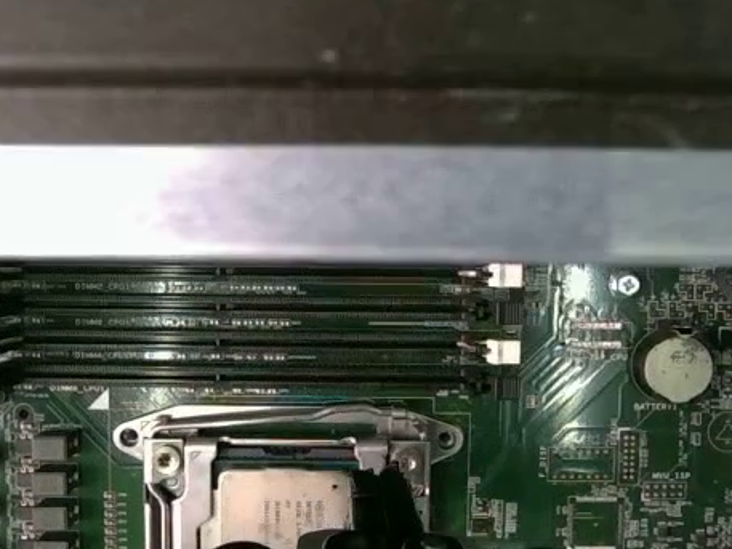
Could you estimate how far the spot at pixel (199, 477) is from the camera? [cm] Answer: It's about 17.9 cm away.
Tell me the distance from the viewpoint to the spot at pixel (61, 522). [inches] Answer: Roughly 7.0 in.
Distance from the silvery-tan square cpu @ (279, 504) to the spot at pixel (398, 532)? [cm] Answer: Around 6.5 cm, point to point.
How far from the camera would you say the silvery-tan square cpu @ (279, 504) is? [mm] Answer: 179 mm or so.
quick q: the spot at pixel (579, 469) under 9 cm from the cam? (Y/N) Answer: N
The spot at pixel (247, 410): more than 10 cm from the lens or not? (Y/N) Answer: Y
